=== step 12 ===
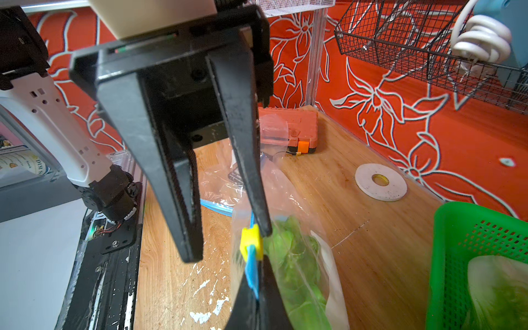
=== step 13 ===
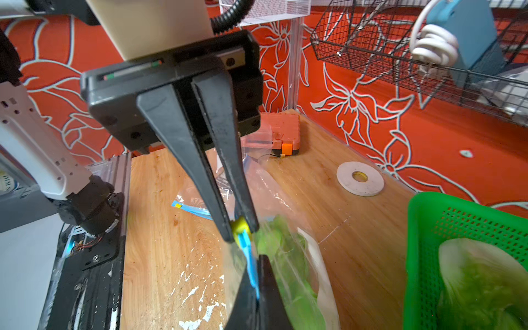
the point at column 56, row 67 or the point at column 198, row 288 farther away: the point at column 56, row 67
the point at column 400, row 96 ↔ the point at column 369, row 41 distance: 0.163 m
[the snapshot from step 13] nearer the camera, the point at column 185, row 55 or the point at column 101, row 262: the point at column 185, row 55
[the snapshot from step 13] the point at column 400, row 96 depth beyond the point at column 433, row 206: 0.113 m
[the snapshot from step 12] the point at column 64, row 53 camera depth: 0.500 m
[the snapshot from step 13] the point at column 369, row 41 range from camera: 0.504 m
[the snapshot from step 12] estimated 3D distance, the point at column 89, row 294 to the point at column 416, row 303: 0.612 m
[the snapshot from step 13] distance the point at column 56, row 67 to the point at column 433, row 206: 0.971 m
